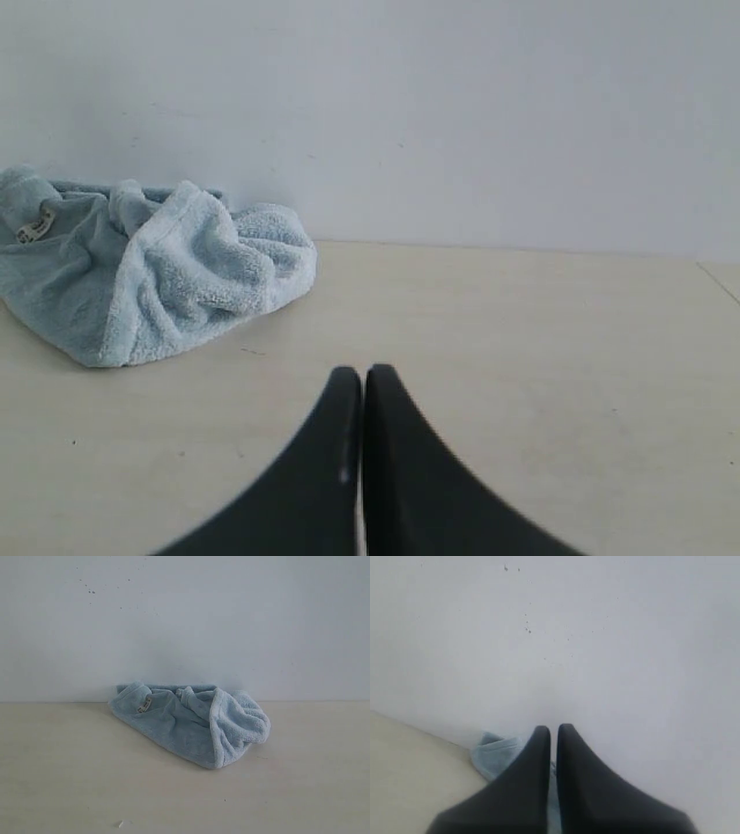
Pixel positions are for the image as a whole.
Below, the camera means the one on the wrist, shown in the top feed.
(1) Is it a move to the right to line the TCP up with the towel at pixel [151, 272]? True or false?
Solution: false
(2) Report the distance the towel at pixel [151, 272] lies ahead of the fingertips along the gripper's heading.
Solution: 329 mm
